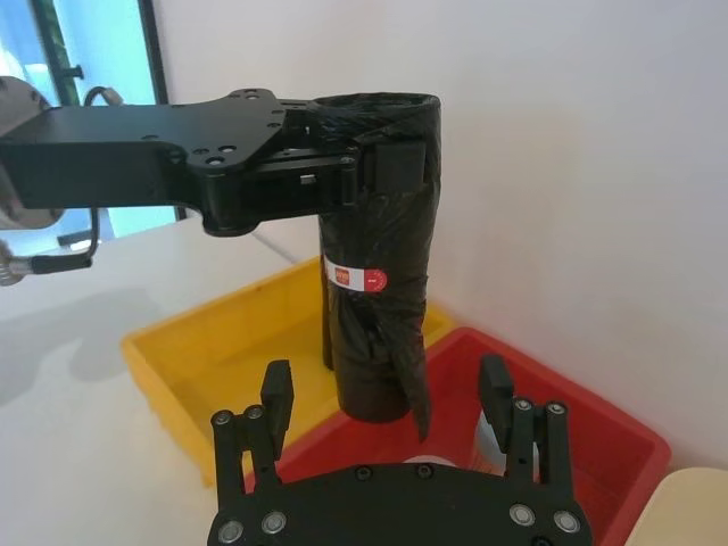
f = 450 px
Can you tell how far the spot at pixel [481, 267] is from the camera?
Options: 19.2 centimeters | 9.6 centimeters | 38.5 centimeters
38.5 centimeters
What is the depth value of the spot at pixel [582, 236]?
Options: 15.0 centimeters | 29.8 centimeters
29.8 centimeters
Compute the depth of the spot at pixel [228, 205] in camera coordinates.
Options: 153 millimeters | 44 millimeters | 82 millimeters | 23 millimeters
153 millimeters
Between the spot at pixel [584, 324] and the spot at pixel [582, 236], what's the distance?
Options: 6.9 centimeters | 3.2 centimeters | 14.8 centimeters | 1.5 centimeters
6.9 centimeters
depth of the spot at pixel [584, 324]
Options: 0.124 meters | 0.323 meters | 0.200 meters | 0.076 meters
0.323 meters
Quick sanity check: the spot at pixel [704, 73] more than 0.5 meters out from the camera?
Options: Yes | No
No
